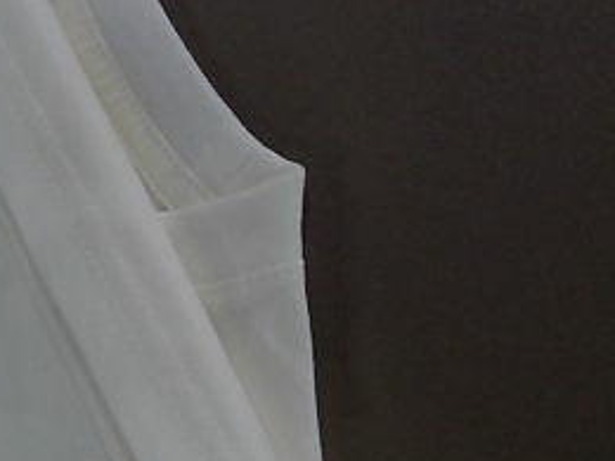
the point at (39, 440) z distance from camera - 272 mm
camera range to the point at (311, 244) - 266 mm
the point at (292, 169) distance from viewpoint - 270 mm
